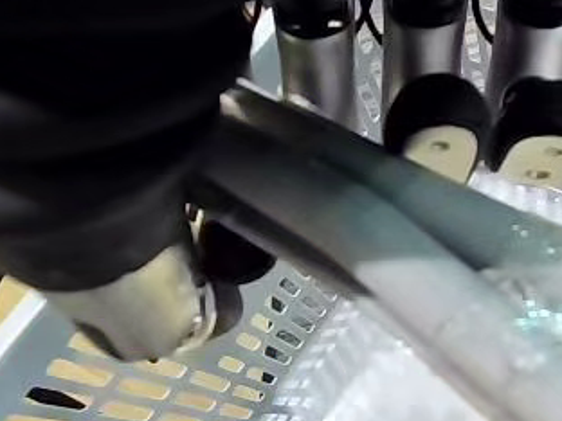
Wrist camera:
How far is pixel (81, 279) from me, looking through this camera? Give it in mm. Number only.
81
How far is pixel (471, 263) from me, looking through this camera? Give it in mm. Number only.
74
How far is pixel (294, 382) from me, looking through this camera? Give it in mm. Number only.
362
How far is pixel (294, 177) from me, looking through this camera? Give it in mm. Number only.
87
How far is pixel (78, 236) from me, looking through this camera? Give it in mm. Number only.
72
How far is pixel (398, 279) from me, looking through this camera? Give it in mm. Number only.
75
